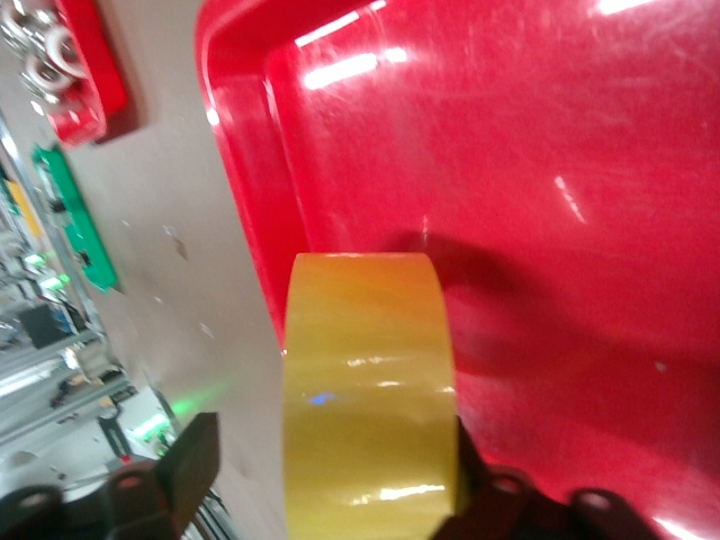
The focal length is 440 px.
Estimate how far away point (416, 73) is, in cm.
16.3
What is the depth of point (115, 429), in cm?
108.2
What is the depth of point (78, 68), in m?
0.41
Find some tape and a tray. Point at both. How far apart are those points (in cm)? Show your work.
Tape: at (366, 336), depth ≈ 12.4 cm
Tray: at (563, 169), depth ≈ 13.6 cm
Offset across the image ≈ 8.0 cm
Depth offset = 13.6 − 12.4 = 1.2 cm
Distance = √(offset across the image² + depth offset²) = √(8.0² + 1.2²) = 8.1 cm
